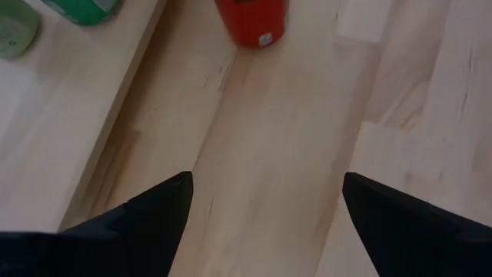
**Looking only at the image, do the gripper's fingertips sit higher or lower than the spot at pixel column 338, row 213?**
higher

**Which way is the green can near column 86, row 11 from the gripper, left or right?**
left

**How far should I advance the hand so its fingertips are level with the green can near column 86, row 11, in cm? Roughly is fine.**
15 cm

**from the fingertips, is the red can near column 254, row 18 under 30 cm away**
yes

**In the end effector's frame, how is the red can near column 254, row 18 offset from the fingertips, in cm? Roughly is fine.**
1 cm to the left; 8 cm up; 13 cm forward

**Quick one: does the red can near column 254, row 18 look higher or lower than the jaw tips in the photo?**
higher

